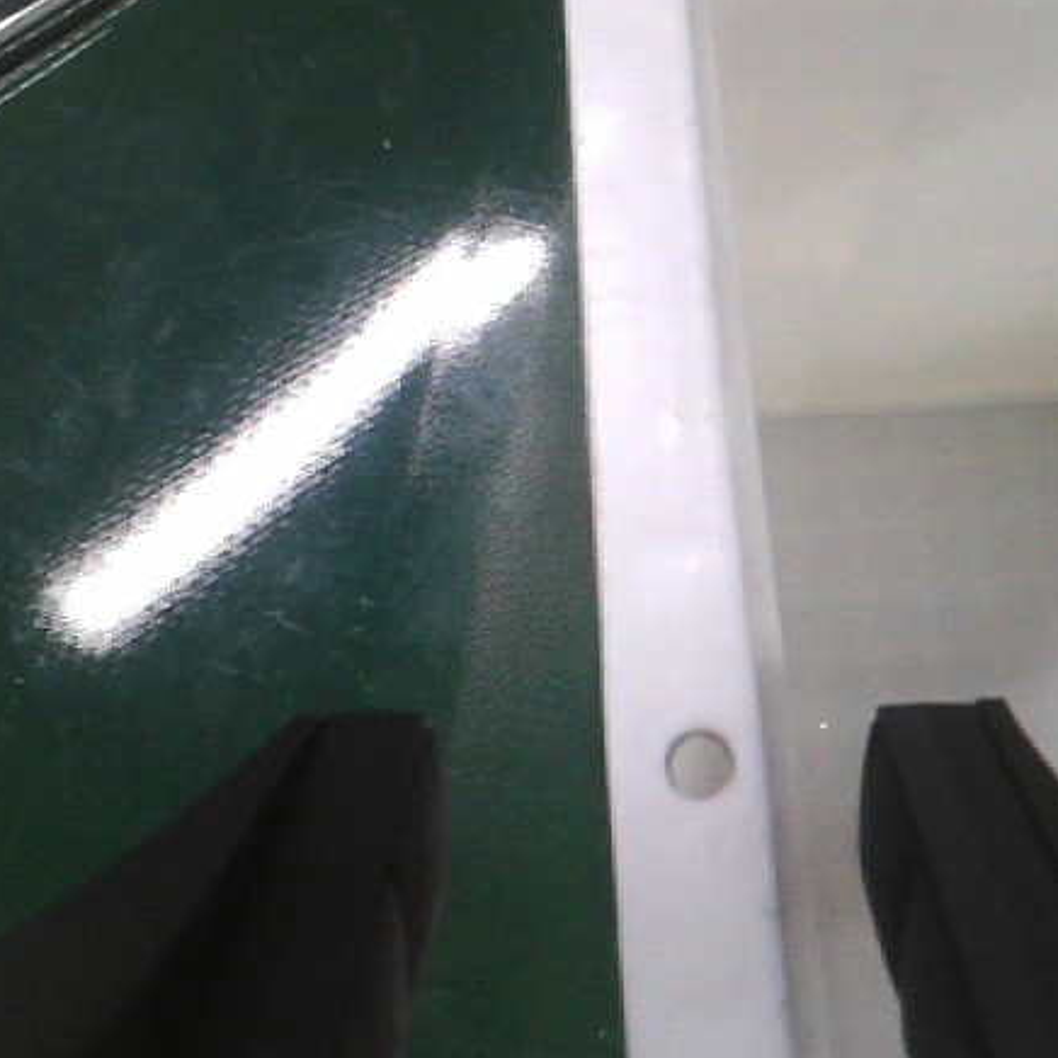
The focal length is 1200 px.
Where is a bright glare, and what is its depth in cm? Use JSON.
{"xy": [234, 491], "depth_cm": 35.7}
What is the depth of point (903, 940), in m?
0.099
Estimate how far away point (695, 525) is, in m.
0.117
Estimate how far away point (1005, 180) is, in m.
0.255
